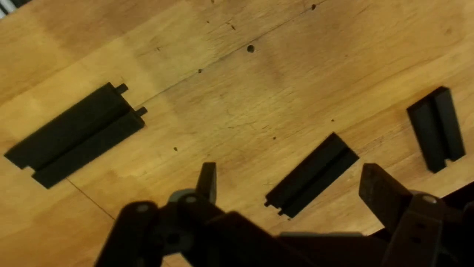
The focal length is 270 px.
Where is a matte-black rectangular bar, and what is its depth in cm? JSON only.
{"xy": [124, 127], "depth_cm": 33.4}
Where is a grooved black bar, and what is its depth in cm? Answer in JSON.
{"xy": [431, 113], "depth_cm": 42.6}
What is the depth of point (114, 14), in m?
0.295
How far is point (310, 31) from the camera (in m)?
0.344
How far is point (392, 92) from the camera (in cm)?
40.7
